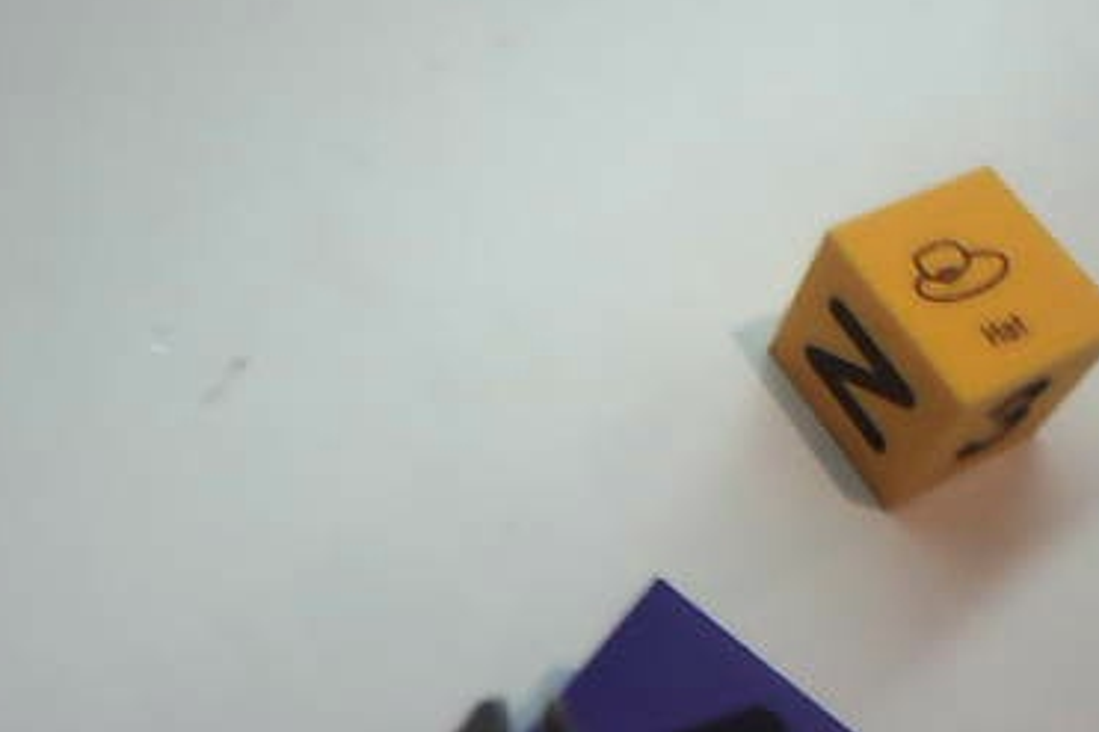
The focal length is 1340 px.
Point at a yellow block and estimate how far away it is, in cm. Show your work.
Pixel: (943, 318)
Edges: (818, 418), (1054, 238)
Apparent size = √((1054 - 818)² + (418 - 238)²) = 297 px
Physical size ≈ 6.9 cm
Distance = focal length · physical size / apparent size = 1340 · 6.9 / 297 = 31.1 cm
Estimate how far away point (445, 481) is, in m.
0.295
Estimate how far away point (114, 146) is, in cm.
33.4
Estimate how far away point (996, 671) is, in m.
0.293
